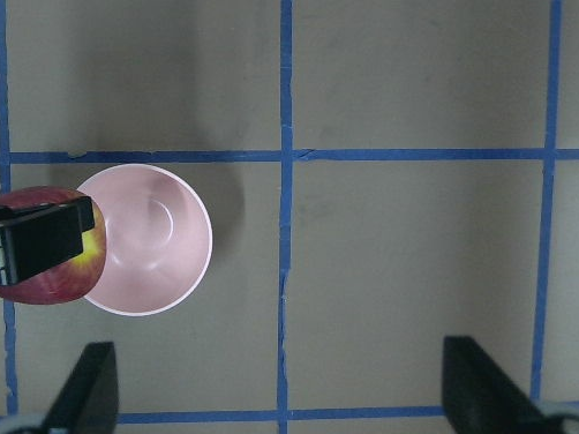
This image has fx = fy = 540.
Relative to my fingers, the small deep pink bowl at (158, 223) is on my left.
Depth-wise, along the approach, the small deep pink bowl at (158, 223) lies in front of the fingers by 307 mm.
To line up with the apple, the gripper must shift left.
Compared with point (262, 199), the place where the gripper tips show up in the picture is lower.
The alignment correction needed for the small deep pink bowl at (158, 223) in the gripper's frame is 83 mm left and 31 mm down.
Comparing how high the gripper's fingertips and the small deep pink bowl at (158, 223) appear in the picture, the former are lower.
